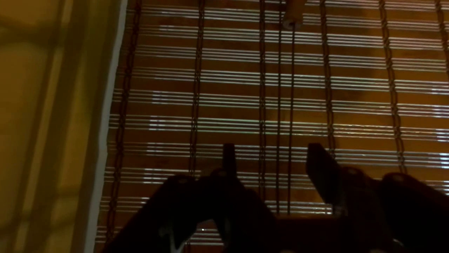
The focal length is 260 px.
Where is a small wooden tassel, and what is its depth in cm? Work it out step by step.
Position in the image: (293, 13)
Opposite edges: (284, 12), (302, 16)
Size in pixels = sqrt((302 - 284)**2 + (16 - 12)**2) = 18 px
Physical size ~ 1.5 cm
Depth = focal length * physical size / size in pixels = 260 * 1.5 / 18 = 21.7 cm
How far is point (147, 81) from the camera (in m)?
0.192
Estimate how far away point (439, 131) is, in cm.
19.3
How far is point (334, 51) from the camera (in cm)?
20.6
